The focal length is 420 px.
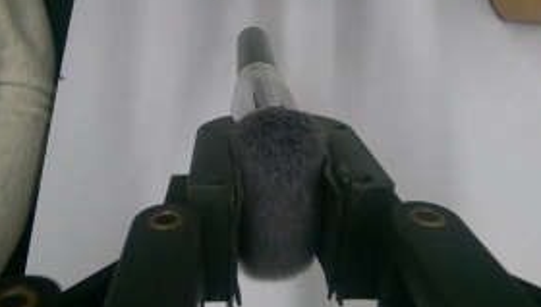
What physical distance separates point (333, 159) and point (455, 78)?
21.0cm

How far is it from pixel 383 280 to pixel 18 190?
25.6 cm

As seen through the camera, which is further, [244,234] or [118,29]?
[118,29]

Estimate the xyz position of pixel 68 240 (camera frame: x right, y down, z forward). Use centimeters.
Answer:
(-11.1, 4.8, 22.5)

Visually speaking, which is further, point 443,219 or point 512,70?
point 512,70

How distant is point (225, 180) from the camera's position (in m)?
0.08

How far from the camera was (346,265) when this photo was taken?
82 mm

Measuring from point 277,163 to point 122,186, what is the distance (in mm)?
172

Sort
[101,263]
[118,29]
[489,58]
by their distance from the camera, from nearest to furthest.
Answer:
[101,263] → [118,29] → [489,58]

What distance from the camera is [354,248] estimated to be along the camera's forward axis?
8.0 centimetres

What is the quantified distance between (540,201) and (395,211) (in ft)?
0.74

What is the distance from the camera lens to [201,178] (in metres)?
0.08

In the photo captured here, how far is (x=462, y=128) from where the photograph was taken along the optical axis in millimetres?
261

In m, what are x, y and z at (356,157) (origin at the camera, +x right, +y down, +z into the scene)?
(0.017, 0.001, 0.086)

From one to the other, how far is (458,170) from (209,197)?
217 millimetres

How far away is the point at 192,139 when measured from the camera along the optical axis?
0.24 m

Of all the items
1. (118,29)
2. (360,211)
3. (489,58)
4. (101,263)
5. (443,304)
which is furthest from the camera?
(489,58)

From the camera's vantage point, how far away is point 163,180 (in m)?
0.24

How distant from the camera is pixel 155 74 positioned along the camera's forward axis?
24.4cm

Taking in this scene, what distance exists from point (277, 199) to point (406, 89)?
201 mm

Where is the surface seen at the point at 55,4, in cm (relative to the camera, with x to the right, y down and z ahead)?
(-18.0, -12.4, 32.8)

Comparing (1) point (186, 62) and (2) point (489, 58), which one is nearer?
(1) point (186, 62)

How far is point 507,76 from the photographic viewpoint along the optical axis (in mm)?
269
